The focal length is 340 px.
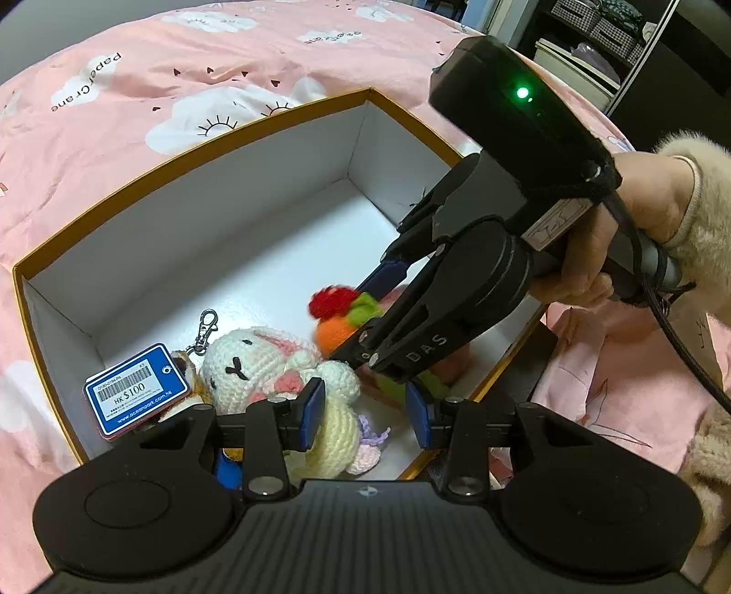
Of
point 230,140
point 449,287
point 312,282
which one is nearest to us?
point 449,287

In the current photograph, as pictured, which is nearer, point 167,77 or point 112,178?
point 112,178

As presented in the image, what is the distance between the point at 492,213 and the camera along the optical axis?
0.398 ft

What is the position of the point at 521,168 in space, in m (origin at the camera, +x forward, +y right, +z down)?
(0.092, 0.048, -0.043)

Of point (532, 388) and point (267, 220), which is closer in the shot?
point (532, 388)

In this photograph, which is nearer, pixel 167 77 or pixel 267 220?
pixel 267 220

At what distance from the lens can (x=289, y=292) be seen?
0.27 meters

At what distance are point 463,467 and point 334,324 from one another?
16.1 centimetres

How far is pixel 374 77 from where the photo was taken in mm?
349

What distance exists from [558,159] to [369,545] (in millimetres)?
108

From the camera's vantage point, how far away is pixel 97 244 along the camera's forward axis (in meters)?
0.16

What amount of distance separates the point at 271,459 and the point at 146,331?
0.21 meters

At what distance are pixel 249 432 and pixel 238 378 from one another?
0.11 metres

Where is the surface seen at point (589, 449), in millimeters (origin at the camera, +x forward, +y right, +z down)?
(63, 53, 34)

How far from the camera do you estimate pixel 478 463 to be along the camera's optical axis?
70 mm

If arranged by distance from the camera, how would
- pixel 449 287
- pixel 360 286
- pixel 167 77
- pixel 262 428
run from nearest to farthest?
pixel 262 428 < pixel 449 287 < pixel 360 286 < pixel 167 77

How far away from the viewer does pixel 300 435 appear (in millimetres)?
102

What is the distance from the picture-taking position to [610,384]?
230mm

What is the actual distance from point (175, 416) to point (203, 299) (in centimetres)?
18.4

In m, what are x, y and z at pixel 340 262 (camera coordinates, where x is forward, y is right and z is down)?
(0.293, -0.022, -0.037)

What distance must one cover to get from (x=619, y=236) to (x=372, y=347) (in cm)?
13.7

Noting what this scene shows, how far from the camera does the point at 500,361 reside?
169mm

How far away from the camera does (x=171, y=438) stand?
0.08m
